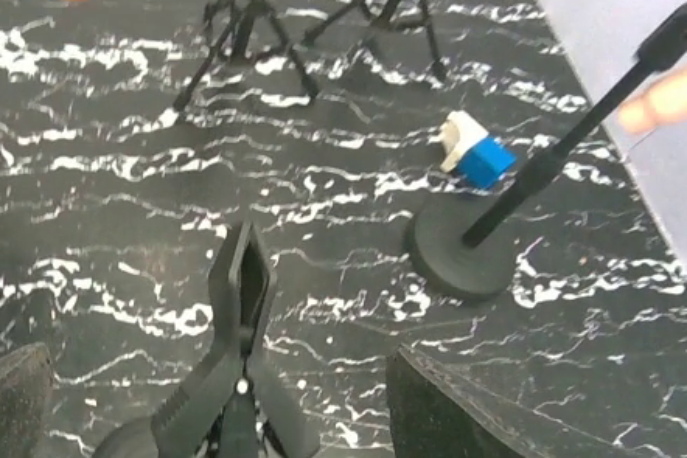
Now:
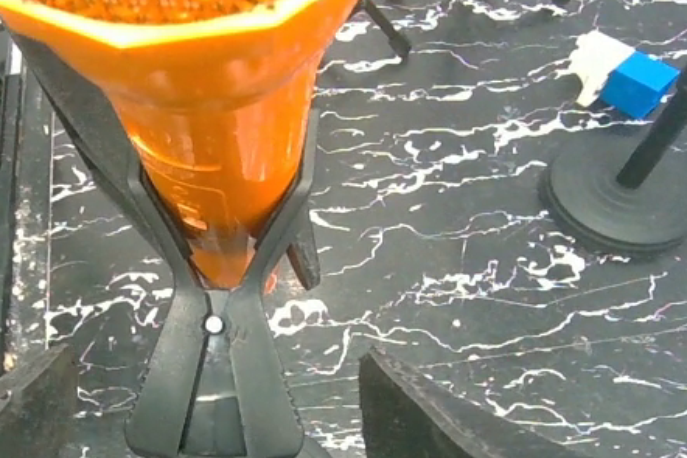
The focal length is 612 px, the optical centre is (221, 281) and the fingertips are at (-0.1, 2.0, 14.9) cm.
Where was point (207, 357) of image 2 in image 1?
[232, 407]
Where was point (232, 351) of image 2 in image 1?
[257, 406]
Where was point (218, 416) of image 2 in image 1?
[240, 448]
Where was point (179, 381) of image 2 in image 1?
[204, 419]
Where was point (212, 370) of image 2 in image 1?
[236, 417]
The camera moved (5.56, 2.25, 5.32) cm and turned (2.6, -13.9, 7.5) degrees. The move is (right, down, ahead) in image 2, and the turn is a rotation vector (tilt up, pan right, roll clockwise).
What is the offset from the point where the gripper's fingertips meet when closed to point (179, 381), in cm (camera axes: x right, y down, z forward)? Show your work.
In image 1: (204, 419)
Lens distortion: small
Corrected for the turn = (204, 419) rotated by (-2.6, 13.9, -7.5) degrees = (376, 444)
Disparity in x = 376 − 179 = 197 px
Pixels from centre = 376 − 221 = 155 px
Depth = (focal length × move right − pixels from centre × move ahead) / disparity = (612 × 5.56 − 155 × 5.32) / 197 = (3402.72 − 824.6) / 197 = 2578.12 / 197 = 13.1 cm
Right of the camera = (x − centre x) × depth / focal length = (179 − 221) × 13.1 / 612 = -0.9 cm
Down from the camera = (y − centre y) × depth / focal length = (381 − 281) × 13.1 / 612 = 2.1 cm
Offset = (right, down, depth) − fingertips = (-0.9, 2.1, 13.1) − (-0.1, 2.0, 14.9) = (-0.8, 0.1, -1.8) cm
Would the fingertips close on that exact spot? maybe
